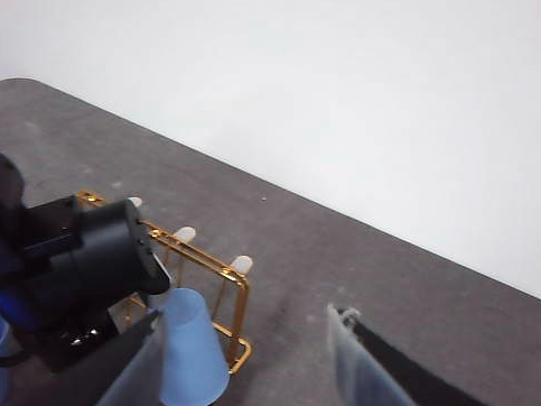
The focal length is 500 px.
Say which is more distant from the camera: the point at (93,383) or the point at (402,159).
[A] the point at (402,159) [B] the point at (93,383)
[A]
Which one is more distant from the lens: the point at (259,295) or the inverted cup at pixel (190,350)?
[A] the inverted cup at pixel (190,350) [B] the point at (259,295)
[B]
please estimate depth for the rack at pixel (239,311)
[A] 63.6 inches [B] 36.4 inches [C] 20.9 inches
[C]
